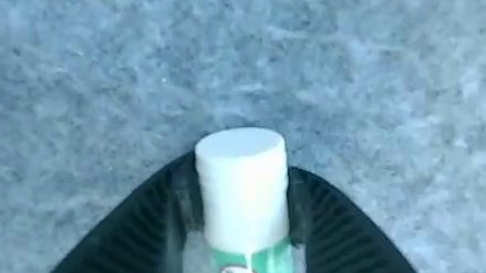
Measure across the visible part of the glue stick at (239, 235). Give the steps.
Real size ~ 1.9 cm
Opposite edges: (205, 238), (287, 232)
Size in pixels = sqrt((287 - 205)**2 + (238 - 232)**2) = 82 px
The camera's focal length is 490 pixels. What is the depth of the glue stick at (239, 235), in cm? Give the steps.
Depth = focal length * real size / size in pixels = 490 * 1.9 / 82 = 11.4 cm
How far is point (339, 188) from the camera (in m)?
0.124
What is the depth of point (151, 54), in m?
0.113
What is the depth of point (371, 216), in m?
0.127
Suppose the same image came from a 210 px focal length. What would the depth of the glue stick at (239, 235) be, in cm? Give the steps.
Depth = focal length * real size / size in pixels = 210 * 1.9 / 82 = 4.9 cm
